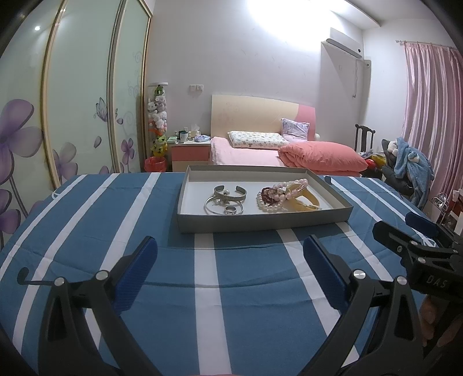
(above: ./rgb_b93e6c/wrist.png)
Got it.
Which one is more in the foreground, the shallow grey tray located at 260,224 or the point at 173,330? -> The point at 173,330
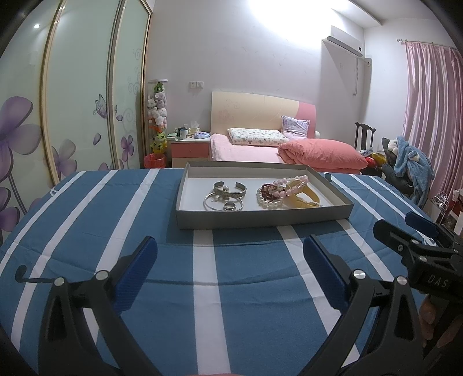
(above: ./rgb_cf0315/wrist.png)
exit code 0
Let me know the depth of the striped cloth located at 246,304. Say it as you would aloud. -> Sixteen centimetres
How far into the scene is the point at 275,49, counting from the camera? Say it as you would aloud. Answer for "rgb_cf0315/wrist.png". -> One hundred eighty centimetres
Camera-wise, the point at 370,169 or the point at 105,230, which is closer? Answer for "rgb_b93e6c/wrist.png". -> The point at 105,230
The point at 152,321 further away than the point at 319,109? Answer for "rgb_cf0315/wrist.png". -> No
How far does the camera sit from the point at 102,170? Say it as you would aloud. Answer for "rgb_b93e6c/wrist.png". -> One hundred fifteen centimetres
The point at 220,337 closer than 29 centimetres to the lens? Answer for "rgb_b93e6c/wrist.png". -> Yes
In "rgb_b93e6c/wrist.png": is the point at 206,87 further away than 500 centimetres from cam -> No
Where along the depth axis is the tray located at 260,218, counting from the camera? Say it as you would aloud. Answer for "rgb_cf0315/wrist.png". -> Twenty-six centimetres
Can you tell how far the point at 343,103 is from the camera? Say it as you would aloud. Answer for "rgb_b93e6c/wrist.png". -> Two hundred twenty-six centimetres
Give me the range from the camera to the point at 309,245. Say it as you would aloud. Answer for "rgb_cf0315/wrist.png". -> Nine centimetres
